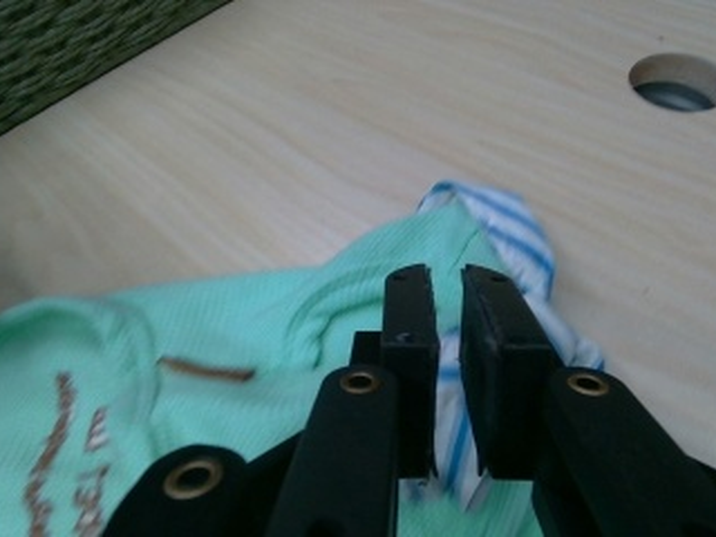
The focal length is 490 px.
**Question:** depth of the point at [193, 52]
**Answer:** 32.5 centimeters.

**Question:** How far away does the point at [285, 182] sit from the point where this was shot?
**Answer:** 24.3 centimeters.

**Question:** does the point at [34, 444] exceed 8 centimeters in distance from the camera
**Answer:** Yes.

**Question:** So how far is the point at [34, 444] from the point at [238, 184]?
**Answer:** 13.6 centimeters.

